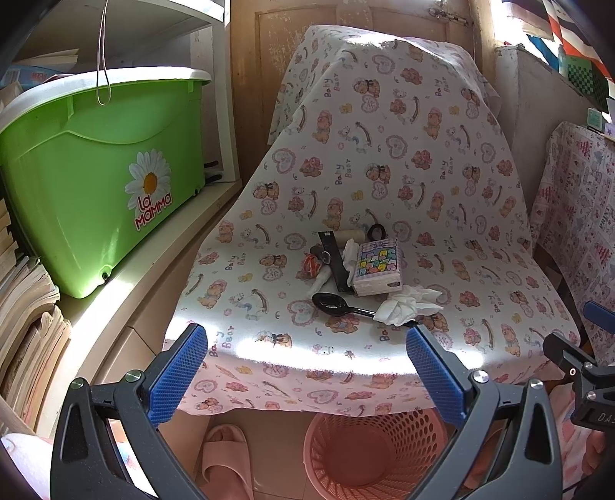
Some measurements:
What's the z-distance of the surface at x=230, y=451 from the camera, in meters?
About 0.367 m from the camera.
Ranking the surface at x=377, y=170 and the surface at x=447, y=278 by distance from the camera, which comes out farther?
The surface at x=377, y=170 sits farther back.
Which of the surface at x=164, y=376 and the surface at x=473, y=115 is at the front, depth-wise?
The surface at x=164, y=376 is nearer the lens.
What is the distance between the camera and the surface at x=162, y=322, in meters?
The depth is 0.303 m.
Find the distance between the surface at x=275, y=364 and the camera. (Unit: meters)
Somewhere near 0.197 m.
